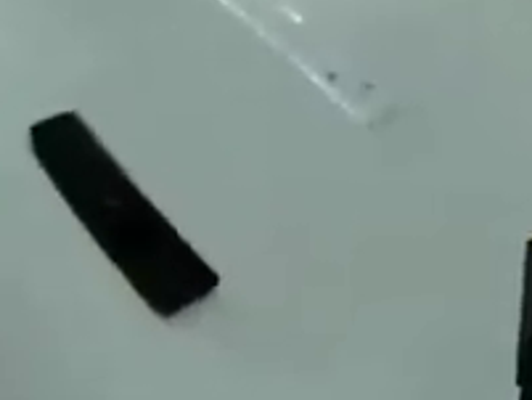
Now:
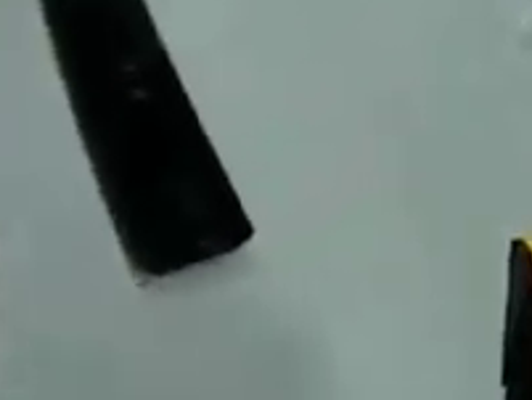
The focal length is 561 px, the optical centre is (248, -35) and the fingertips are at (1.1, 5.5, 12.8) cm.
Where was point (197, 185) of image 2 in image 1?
[167, 250]
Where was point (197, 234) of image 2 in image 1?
[177, 285]
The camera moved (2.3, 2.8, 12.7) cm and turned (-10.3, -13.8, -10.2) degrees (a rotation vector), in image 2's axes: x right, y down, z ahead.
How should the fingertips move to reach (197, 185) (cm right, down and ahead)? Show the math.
Match in image 1: (167, 250)
Lens distortion: too large to triangulate
Depth ~ 17.4 cm
Right of the camera ~ -1.6 cm
Down from the camera ~ 7.2 cm
Offset = (right, down, depth) - fingertips = (-1.6, 7.2, 17.4) - (1.1, 5.5, 12.8) = (-2.7, 1.7, 4.6) cm
Would the fingertips close on that exact spot? no
